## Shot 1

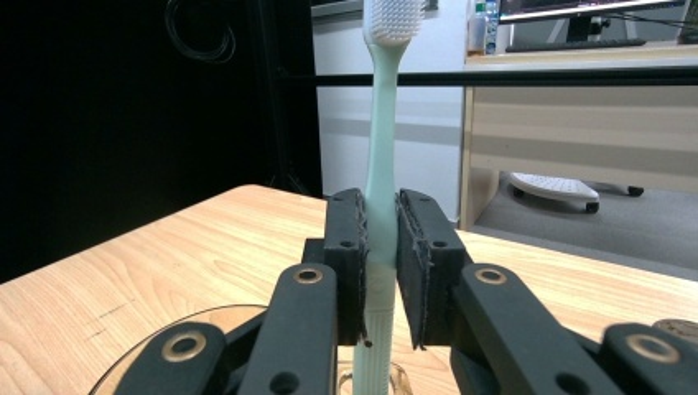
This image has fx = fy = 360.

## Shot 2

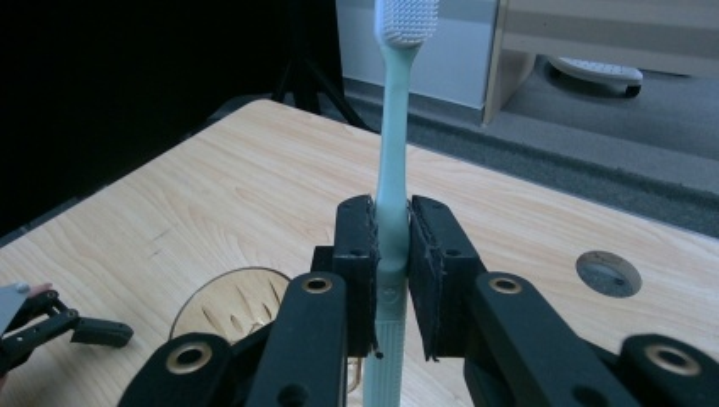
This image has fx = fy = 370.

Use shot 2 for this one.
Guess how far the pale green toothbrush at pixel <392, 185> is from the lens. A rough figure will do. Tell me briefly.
Looks like 4 in.

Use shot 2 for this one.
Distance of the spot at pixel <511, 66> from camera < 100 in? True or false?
true

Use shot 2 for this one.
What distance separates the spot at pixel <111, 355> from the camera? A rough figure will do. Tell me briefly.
About 12 in.

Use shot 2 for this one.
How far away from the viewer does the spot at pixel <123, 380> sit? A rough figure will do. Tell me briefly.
Somewhere near 11 in.

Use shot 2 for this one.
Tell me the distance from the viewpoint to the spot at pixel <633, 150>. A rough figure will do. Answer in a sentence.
It's about 52 in away.

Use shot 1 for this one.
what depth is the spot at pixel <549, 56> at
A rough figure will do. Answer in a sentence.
I'd say 44 in.

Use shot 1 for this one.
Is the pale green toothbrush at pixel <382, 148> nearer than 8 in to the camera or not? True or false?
true

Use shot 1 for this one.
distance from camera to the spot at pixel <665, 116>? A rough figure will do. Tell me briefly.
Roughly 41 in.

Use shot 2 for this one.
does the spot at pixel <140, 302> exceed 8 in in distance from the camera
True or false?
true

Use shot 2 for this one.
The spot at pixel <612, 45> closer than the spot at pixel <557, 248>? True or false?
false

